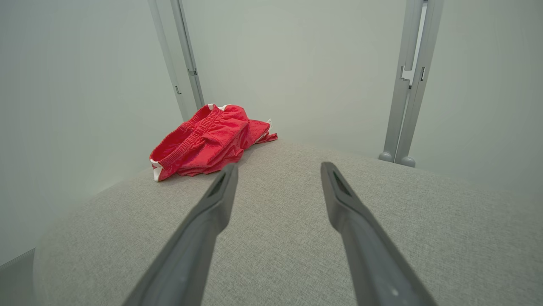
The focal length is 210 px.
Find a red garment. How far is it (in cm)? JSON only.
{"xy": [206, 143], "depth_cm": 38.8}
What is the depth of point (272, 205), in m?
0.305
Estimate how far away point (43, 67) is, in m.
0.576
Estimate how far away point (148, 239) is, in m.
0.282
